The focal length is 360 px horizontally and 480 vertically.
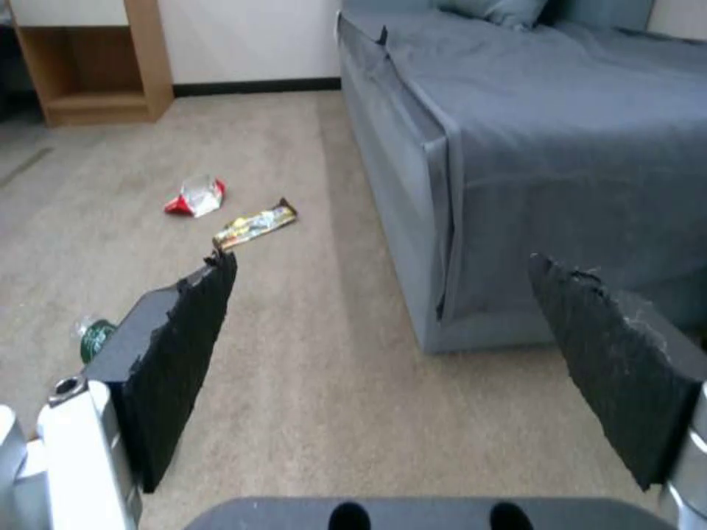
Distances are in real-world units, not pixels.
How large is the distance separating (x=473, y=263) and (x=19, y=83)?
6.893 feet

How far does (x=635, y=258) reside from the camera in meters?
0.50

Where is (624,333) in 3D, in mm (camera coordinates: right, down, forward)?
(63, 12, 82)

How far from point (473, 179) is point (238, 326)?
0.46 metres

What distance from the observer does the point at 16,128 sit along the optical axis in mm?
1411

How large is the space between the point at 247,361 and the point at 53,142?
1265 mm

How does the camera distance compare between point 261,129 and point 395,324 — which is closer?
point 395,324

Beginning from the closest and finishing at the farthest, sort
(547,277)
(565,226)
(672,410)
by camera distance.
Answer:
(672,410) < (547,277) < (565,226)

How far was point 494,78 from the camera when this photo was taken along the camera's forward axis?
58.2 cm

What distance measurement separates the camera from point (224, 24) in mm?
1654

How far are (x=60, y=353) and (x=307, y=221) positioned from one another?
53.5 centimetres

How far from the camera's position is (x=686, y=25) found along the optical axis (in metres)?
0.97

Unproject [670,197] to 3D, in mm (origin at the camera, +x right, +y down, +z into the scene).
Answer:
(417, -67, 466)

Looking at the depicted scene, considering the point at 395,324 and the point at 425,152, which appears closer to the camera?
the point at 425,152

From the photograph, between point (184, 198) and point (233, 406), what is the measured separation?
1.791ft

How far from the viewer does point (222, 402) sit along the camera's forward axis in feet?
1.79

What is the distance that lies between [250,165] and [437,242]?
33.74 inches

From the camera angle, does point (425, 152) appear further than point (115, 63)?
No

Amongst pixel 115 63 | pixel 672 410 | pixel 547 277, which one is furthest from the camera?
pixel 115 63

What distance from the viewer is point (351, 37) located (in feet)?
3.64

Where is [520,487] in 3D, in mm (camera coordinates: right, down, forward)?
(216, 216, 459)

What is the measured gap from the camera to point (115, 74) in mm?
1637

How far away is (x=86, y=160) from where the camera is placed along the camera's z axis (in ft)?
3.94
